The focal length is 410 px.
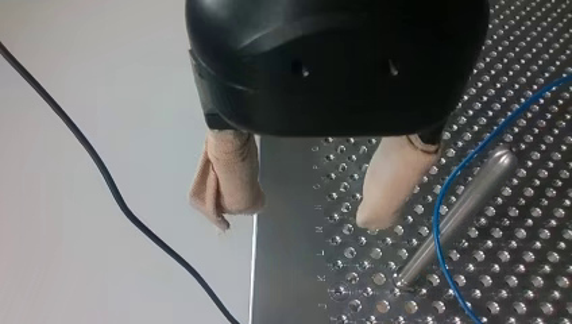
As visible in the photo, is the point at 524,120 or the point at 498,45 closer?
the point at 524,120

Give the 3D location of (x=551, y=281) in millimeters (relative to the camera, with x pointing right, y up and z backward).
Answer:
(197, -81, -311)

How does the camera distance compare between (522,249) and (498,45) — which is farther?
(498,45)

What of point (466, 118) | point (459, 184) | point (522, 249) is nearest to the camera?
point (522, 249)

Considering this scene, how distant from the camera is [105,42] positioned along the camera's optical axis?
0.456 m

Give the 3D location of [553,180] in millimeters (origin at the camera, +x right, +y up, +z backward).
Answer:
(233, -5, -364)

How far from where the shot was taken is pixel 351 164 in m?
0.362

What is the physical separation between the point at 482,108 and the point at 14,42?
50.4cm

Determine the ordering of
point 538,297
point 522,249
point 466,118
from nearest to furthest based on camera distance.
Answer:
point 538,297
point 522,249
point 466,118

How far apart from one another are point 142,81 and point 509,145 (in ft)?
1.194

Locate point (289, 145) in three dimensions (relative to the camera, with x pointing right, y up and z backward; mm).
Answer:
(-1, 27, -369)

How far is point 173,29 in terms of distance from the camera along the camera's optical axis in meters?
0.469

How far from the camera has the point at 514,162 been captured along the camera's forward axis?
0.174 m

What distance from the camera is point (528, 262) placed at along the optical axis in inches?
12.53

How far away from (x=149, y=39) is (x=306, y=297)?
0.335 metres

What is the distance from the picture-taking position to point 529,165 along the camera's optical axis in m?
0.376

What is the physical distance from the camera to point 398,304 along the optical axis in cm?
29.5

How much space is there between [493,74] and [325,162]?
0.222 m

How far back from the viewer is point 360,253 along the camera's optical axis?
0.315m

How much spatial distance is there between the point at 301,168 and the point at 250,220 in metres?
0.064

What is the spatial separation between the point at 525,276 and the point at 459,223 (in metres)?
0.137

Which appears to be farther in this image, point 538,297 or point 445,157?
point 445,157

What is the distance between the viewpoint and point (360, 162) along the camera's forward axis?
363 mm
